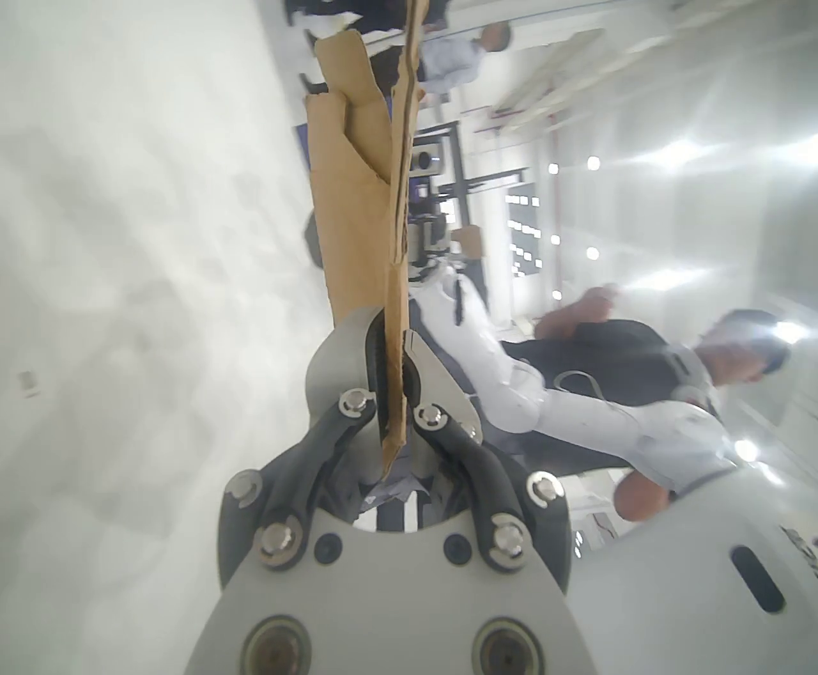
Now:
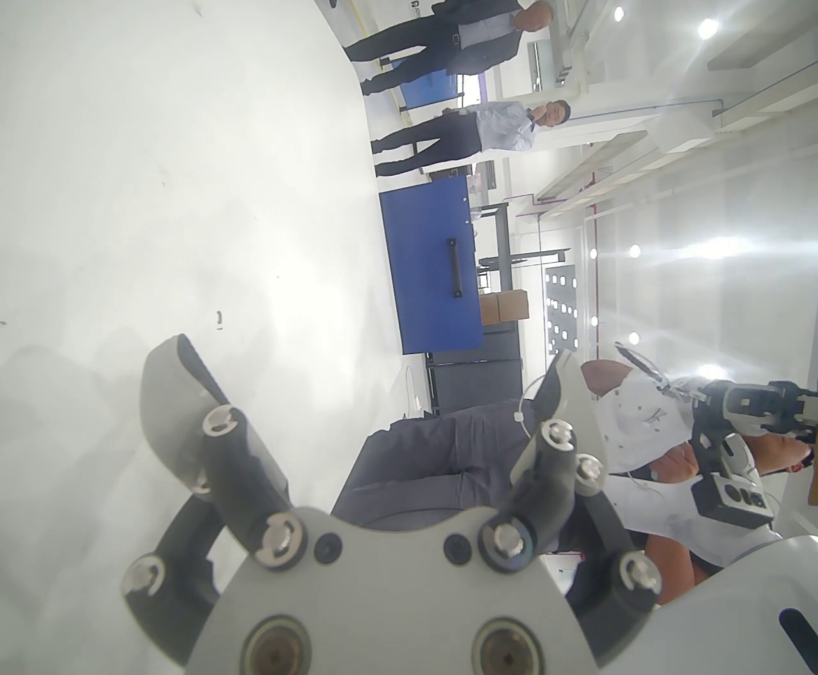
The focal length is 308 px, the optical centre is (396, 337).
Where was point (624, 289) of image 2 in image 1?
[584, 204]
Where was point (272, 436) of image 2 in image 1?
[163, 489]
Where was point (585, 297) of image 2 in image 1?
[546, 216]
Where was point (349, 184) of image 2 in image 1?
[244, 124]
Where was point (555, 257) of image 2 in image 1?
[514, 177]
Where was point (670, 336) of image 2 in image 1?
[627, 249]
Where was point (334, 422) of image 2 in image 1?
[262, 428]
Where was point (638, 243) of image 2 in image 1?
[597, 154]
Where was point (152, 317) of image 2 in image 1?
out of view
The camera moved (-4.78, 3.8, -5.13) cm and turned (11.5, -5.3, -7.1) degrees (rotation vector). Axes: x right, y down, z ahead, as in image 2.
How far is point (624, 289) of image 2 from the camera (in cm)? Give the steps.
Same point in image 1: (584, 204)
Lens distortion: small
Corrected for the turn = (584, 204) rotated by (-11.5, 5.3, 7.1) degrees = (625, 292)
Parallax in y = 292 - 289 = 3 px, too small to triangulate
Depth ~ 560.4 cm
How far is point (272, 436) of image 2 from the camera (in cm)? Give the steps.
Same point in image 1: (163, 489)
Lens distortion: too large to triangulate
Depth ~ 22.4 cm
